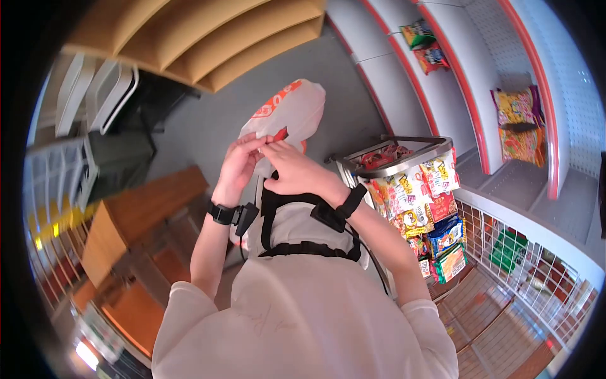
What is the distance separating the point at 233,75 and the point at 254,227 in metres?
1.40

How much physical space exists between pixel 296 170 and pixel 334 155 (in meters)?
0.95

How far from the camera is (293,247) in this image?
0.40 meters

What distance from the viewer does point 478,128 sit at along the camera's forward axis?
0.48 metres

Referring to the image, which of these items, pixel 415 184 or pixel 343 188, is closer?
pixel 343 188

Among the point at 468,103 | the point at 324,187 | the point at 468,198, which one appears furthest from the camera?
the point at 468,198

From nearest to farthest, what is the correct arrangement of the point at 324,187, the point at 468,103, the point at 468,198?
the point at 324,187
the point at 468,103
the point at 468,198

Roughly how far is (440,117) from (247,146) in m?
0.89

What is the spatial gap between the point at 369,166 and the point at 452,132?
502mm

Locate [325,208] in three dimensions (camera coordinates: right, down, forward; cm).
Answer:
(1.3, 2.4, 35.9)

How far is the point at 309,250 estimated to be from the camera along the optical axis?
38.6cm

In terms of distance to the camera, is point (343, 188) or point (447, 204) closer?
point (343, 188)

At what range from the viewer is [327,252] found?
39.3cm

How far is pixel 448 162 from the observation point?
54.5 cm

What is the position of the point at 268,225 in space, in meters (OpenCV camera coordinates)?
(-0.115, 0.070, 0.434)

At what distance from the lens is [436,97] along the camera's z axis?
0.73 metres

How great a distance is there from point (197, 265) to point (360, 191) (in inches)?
13.82

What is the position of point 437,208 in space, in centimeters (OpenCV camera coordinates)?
(45.2, 5.1, 64.0)

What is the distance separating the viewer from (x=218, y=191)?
328 millimetres

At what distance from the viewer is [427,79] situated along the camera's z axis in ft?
2.26

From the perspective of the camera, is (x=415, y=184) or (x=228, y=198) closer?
(x=228, y=198)

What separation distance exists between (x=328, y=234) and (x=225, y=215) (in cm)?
22.3

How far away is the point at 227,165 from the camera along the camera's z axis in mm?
325
